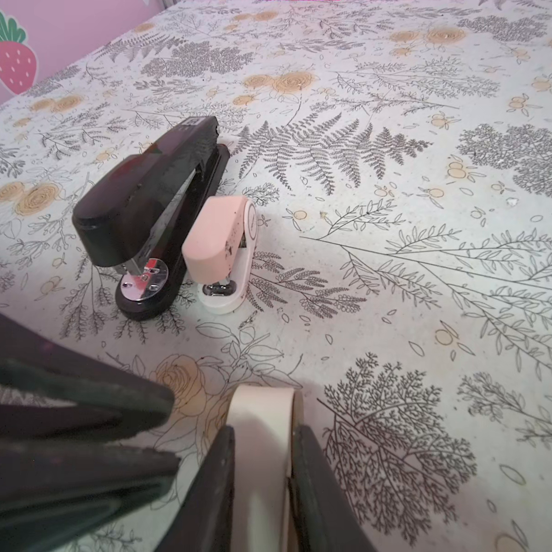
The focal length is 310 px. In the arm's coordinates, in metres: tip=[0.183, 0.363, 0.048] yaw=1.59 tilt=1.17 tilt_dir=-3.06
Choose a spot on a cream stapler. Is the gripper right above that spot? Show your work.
Cream stapler: pixel (259, 406)
Going straight down, the gripper lands at: (264, 449)
Offset right in the picture ≈ -0.002 m
Offset up in the picture ≈ 0.013 m
Picture right, in the arm's axes = (cos(yaw), sin(yaw)) = (cos(1.59), sin(1.59)) = (-0.019, 1.000)
Picture up, in the arm's axes = (-sin(yaw), cos(yaw)) = (-1.000, -0.019)
Move = offset right × picture right + offset up × picture up = -0.002 × (-0.019, 1.000) + 0.013 × (-1.000, -0.019) = (-0.013, -0.002) m
New position = tip + move = (0.183, 0.363) + (-0.013, -0.002) = (0.170, 0.361) m
Length of the move = √((-0.013)² + (-0.002)²) = 0.013 m
Lined up (within 0.02 m)? 0.013 < 0.02, so yes
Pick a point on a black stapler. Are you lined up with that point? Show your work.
Black stapler: pixel (153, 205)
Going straight down, the gripper lands at: (264, 449)
Offset right in the picture ≈ -0.055 m
Offset up in the picture ≈ 0.107 m
Picture right, in the arm's axes = (cos(yaw), sin(yaw)) = (cos(1.59), sin(1.59)) = (-0.019, 1.000)
Picture up, in the arm's axes = (-sin(yaw), cos(yaw)) = (-1.000, -0.019)
Move = offset right × picture right + offset up × picture up = -0.055 × (-0.019, 1.000) + 0.107 × (-1.000, -0.019) = (-0.106, -0.057) m
New position = tip + move = (0.183, 0.363) + (-0.106, -0.057) = (0.077, 0.306) m
Length of the move = √((-0.106)² + (-0.057)²) = 0.120 m
Lined up (within 0.02 m)? 0.120 ≥ 0.02, so no
